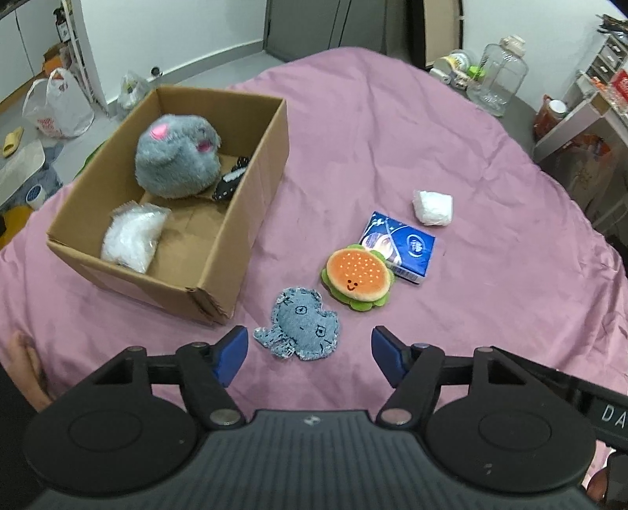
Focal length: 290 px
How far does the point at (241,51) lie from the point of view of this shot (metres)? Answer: 1.220 m
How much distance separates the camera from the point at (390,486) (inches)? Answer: 1.5 in
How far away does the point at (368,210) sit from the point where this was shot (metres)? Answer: 0.306 m
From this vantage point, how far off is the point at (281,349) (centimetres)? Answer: 23.1 cm
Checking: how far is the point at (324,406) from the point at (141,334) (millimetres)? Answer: 172 mm
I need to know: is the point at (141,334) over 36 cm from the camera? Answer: nope
